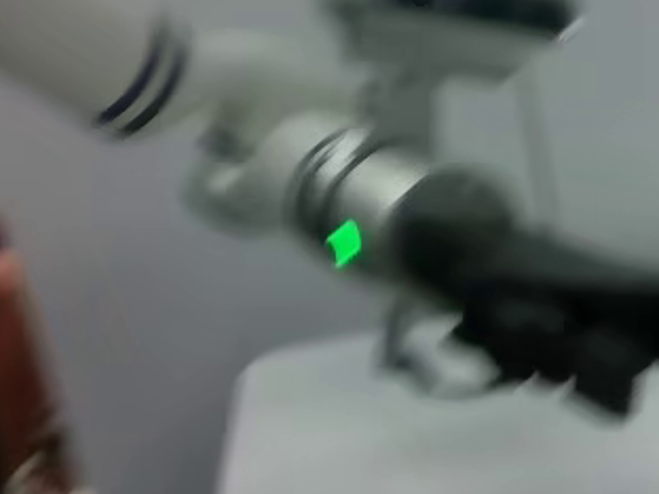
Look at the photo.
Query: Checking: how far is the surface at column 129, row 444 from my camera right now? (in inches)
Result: Close to 39.3 inches.
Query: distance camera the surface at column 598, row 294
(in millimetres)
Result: The camera is 481 millimetres from the surface at column 598, row 294.
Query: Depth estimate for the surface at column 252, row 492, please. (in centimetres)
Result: It's about 69.2 centimetres away.
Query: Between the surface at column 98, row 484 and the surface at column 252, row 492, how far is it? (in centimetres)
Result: The distance is about 35.2 centimetres.
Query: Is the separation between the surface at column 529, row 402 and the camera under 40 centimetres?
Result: no
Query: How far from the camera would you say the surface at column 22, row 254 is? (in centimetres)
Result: Estimated at 95.7 centimetres.
